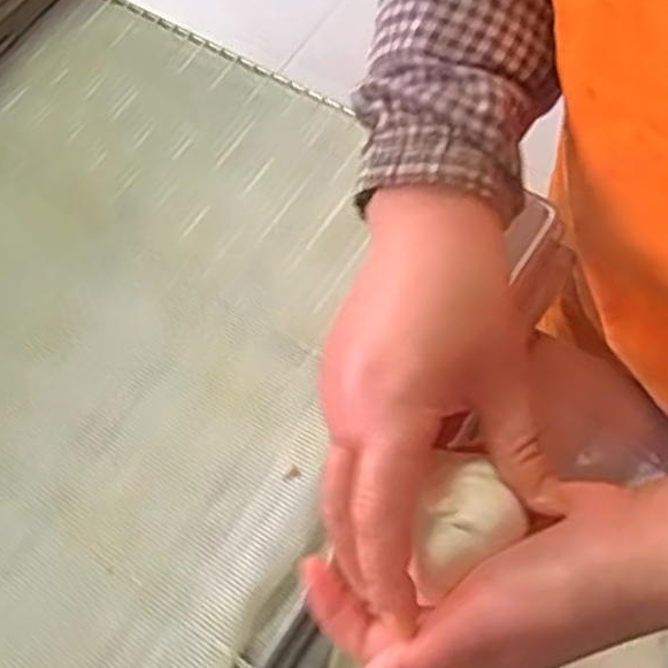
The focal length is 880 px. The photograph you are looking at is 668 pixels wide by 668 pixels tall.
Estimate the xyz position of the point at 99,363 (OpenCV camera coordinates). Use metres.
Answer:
(-0.133, 0.016, 0.505)

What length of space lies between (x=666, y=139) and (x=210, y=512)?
294mm

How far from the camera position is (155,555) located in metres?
0.451

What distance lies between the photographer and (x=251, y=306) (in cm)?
50.1

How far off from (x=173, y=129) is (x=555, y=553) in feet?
1.242

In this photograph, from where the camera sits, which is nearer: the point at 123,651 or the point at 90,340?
the point at 123,651

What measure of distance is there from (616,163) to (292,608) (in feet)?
0.857

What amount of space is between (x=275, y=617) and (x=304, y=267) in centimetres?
19.0

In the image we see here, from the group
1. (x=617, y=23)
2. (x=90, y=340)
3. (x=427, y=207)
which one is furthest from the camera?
(x=90, y=340)

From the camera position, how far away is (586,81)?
0.961 ft

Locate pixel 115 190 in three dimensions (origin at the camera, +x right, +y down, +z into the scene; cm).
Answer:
(-13.5, -9.0, 54.6)

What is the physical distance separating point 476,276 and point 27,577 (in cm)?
28.9

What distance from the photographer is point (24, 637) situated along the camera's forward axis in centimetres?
44.2

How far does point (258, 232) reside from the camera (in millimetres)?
520

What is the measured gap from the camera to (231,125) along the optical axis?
556 mm

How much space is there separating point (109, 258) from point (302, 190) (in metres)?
0.123

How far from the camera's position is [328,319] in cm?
49.2

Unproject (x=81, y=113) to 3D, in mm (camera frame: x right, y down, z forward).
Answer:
(-165, -145, 572)

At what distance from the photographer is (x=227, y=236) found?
0.523 meters

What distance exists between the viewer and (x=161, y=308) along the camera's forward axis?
51.3 centimetres

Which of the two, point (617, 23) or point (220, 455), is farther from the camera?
point (220, 455)

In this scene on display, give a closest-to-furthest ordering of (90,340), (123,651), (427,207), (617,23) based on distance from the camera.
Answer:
1. (617,23)
2. (427,207)
3. (123,651)
4. (90,340)

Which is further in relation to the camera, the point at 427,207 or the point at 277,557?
the point at 277,557
